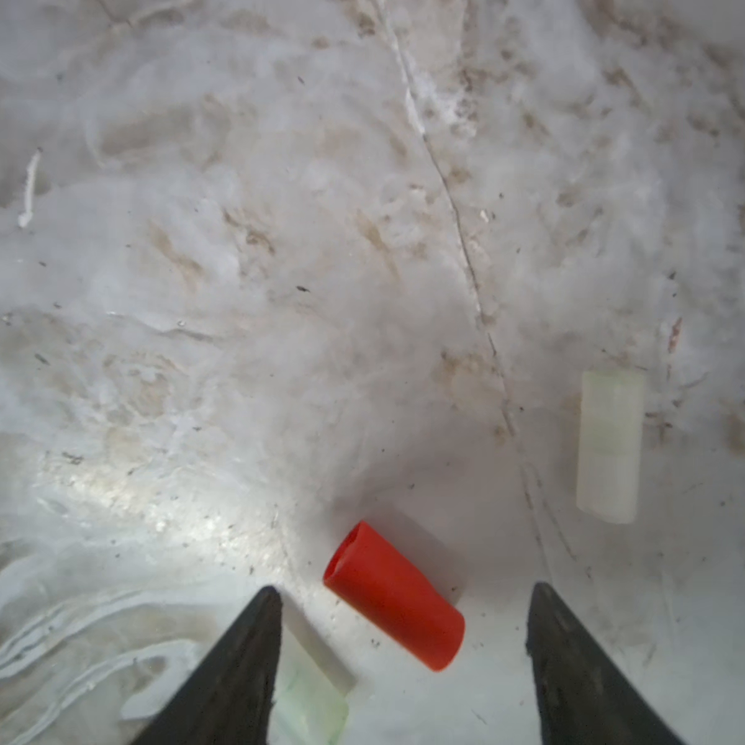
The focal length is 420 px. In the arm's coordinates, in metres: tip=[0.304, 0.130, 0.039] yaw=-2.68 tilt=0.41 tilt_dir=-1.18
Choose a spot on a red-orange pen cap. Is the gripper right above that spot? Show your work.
Red-orange pen cap: at (393, 596)
Going straight down, the gripper lands at: (406, 567)
Gap right in the picture ≈ -0.004 m
Gap up in the picture ≈ -0.006 m
Picture right, in the arm's axes = (cos(yaw), sin(yaw)) = (cos(-2.68), sin(-2.68)) = (-0.895, -0.445)
Picture up, in the arm's axes = (-sin(yaw), cos(yaw)) = (0.445, -0.895)
Move = gap right × picture right + gap up × picture up = -0.004 × (-0.895, -0.445) + (-0.006) × (0.445, -0.895) = (0.001, 0.007) m
Target = tip + move = (0.304, 0.130) + (0.001, 0.007) = (0.305, 0.137) m
Length of the move = √(0.001² + 0.007²) = 0.007 m
Lined up (within 0.02 m)? 0.007 < 0.02, so yes
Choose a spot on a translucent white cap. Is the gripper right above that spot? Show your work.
Translucent white cap: at (609, 444)
Going straight down, the gripper lands at: (406, 567)
Gap right in the picture ≈ 0.057 m
Gap up in the picture ≈ 0.031 m
Picture right, in the arm's axes = (cos(yaw), sin(yaw)) = (cos(-2.68), sin(-2.68)) = (-0.895, -0.445)
Picture up, in the arm's axes = (-sin(yaw), cos(yaw)) = (0.445, -0.895)
Move = gap right × picture right + gap up × picture up = 0.057 × (-0.895, -0.445) + 0.031 × (0.445, -0.895) = (-0.037, -0.053) m
Target = tip + move = (0.304, 0.130) + (-0.037, -0.053) = (0.267, 0.077) m
Length of the move = √((-0.037)² + (-0.053)²) = 0.065 m
Lined up (within 0.02 m)? 0.065 ≥ 0.02, so no
